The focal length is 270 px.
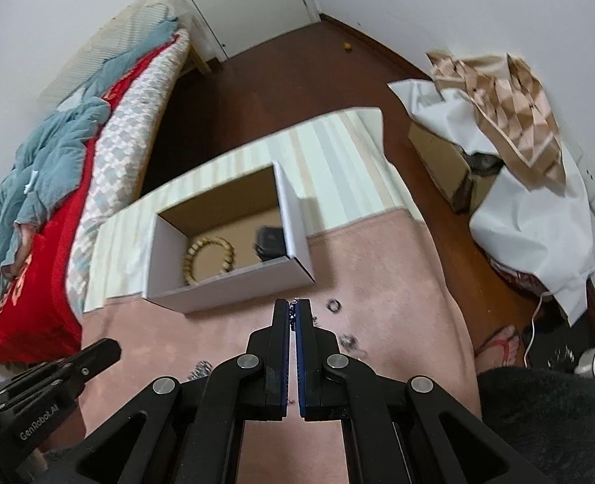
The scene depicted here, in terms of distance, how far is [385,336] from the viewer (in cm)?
23.8

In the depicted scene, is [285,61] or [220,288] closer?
[220,288]

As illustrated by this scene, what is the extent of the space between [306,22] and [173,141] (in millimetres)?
1523

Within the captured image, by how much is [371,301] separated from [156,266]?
248 millimetres

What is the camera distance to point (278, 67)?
4.816ft

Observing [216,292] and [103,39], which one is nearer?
[216,292]

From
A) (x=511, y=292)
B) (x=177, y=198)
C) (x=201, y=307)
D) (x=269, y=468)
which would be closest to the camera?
(x=269, y=468)

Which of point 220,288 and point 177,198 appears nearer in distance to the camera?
point 220,288

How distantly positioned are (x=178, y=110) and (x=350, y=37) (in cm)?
130.4

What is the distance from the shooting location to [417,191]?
0.788m

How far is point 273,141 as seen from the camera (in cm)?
41.5

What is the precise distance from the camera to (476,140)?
22.04 inches

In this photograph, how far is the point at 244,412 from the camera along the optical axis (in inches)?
2.64

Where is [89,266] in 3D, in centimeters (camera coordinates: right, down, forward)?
(-43.5, 5.4, 44.4)

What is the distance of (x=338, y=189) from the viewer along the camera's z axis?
331mm

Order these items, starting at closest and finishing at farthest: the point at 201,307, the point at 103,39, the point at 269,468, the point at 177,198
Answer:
the point at 269,468 < the point at 201,307 < the point at 177,198 < the point at 103,39

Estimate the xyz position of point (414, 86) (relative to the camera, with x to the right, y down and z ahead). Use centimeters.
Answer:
(37.1, -48.3, 69.3)

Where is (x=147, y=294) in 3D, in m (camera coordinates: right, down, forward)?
(-0.167, 0.060, 0.267)

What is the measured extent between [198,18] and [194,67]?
0.456 meters

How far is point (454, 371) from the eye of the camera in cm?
20.0

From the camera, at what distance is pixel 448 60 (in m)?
0.594

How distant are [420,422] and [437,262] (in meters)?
0.253

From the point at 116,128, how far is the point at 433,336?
98.1 cm
